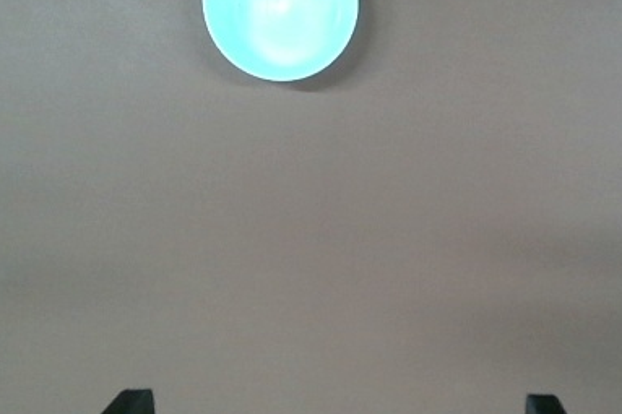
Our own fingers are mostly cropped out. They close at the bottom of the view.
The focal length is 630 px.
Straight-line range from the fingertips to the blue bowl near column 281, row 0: 41.7 centimeters.
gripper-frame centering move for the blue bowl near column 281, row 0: Left: 7.3 centimeters and up: 16.5 centimeters.
